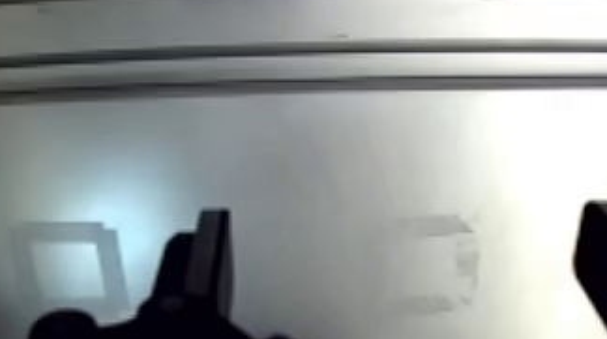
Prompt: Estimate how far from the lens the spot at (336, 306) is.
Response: 60.8 centimetres

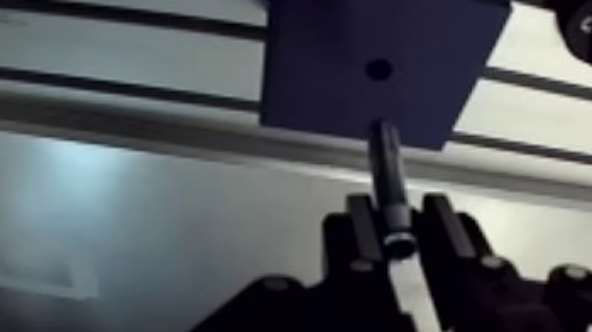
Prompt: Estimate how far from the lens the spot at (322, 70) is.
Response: 22.6 centimetres

